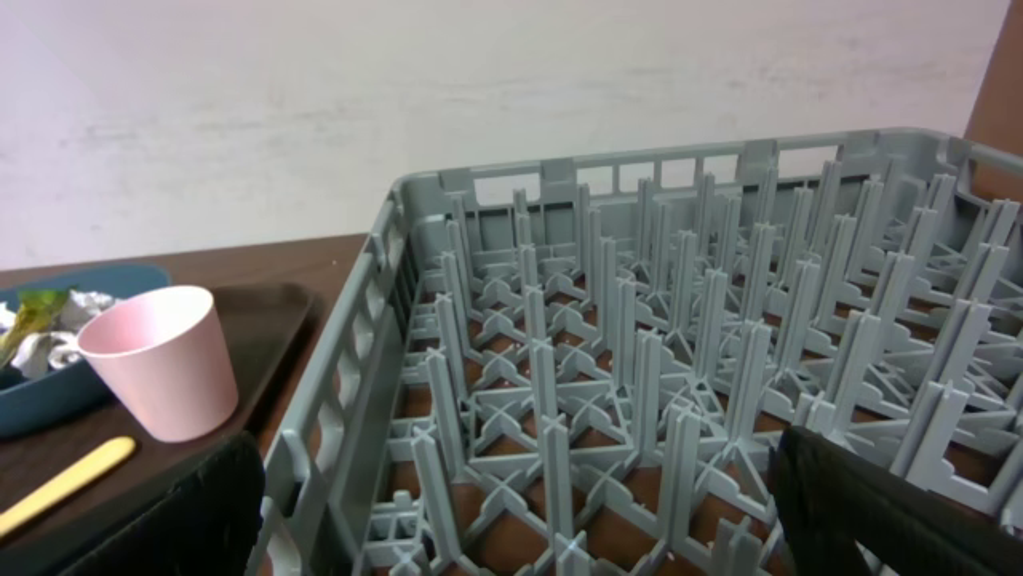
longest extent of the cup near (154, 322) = 10.0 cm
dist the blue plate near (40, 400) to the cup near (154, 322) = 9.0 cm
